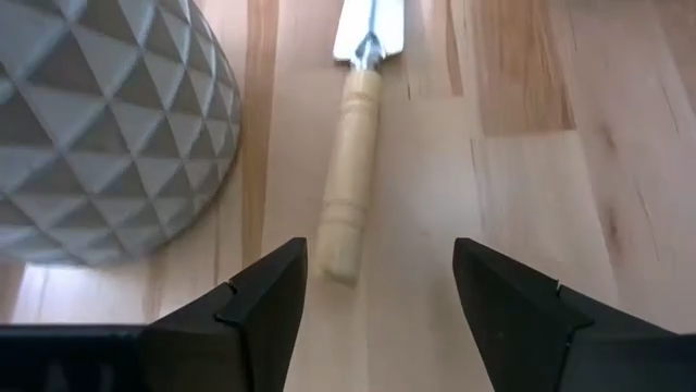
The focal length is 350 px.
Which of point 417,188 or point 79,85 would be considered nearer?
point 79,85

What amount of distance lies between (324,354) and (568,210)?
0.11 m

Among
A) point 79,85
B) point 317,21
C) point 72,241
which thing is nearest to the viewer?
point 79,85

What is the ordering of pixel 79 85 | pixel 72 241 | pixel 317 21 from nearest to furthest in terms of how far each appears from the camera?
pixel 79 85, pixel 72 241, pixel 317 21

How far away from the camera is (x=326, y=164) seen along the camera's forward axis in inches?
6.18

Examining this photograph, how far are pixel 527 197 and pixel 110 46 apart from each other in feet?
0.48

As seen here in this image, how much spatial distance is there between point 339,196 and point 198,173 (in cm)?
5.6

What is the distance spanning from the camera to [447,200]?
0.14 meters

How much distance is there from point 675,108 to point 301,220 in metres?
0.16

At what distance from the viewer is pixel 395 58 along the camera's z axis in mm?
169

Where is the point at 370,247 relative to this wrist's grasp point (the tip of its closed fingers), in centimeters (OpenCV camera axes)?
(-0.2, 0.1, 3.3)

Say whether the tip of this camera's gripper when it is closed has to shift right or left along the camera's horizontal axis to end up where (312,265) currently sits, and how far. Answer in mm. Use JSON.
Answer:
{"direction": "left", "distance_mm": 25}

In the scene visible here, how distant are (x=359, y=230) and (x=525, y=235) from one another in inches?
2.53

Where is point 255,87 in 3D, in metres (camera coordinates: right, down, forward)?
(-0.048, -0.056, 0.176)

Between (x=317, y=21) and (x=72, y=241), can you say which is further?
(x=317, y=21)

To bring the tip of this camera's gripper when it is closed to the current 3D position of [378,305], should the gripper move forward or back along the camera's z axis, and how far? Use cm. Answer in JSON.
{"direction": "forward", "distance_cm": 2.6}

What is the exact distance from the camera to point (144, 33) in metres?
0.10

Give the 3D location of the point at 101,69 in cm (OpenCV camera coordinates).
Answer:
(-6.3, -3.3, 8.9)

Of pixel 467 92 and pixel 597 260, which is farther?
pixel 467 92

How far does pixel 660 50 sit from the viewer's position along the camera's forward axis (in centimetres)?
15.1

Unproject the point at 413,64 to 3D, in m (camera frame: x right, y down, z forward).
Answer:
(0.030, -0.064, 0.167)

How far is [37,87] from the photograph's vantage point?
79 mm

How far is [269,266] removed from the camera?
0.274 ft

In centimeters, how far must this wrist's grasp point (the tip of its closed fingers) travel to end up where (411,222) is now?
3.8

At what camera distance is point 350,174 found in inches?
5.52

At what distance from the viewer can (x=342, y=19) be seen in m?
0.18

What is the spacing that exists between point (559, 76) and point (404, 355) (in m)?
0.14
